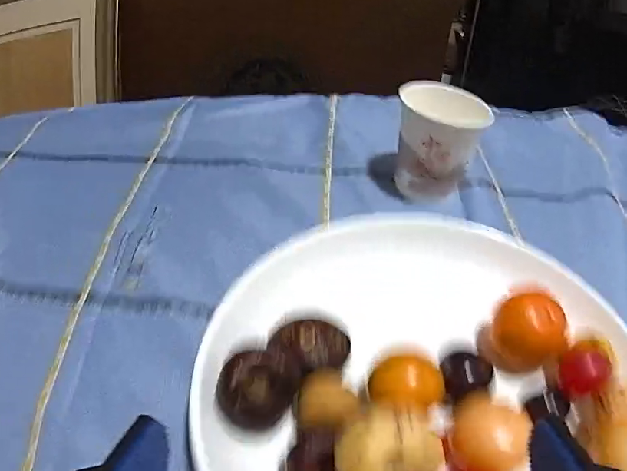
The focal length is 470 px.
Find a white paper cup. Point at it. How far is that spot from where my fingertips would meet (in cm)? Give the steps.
Where the fingertips would meet: at (345, 417), depth ≈ 13.1 cm
White paper cup: at (439, 141), depth ≈ 32.5 cm
Ahead = object depth - fingertip depth = 32.5 - 13.1 = 19.4 cm
Right of the fingertips ≈ 6.7 cm
Down from the fingertips ≈ -14.5 cm
Total distance = √(ahead² + right² + down²) = √(19.4² + 6.7² + (-14.5)²) = 25.1 cm
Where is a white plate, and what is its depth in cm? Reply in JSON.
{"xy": [354, 249], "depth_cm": 28.5}
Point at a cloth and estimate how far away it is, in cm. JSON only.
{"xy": [47, 287], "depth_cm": 26.7}
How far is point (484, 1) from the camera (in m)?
0.938
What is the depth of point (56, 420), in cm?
21.0
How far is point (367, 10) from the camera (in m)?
1.000
